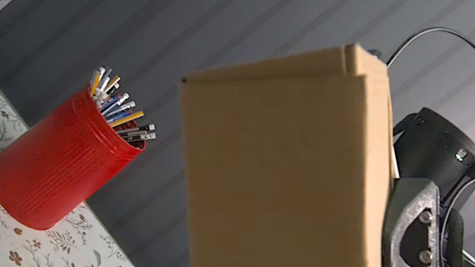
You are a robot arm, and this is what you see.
Query: What's the end-to-end length of the red pen cup at x=70, y=152 (cm)? Digits only.
Result: 15.4
Query: distance from the red pen cup at x=70, y=152 to the cardboard at x=287, y=125 (cm)? Digits only.
Result: 44.0
